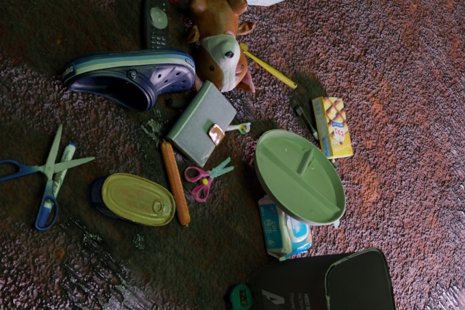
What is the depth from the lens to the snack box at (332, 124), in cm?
143.8
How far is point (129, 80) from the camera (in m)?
0.997
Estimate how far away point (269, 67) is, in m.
1.333
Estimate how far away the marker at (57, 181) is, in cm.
96.8
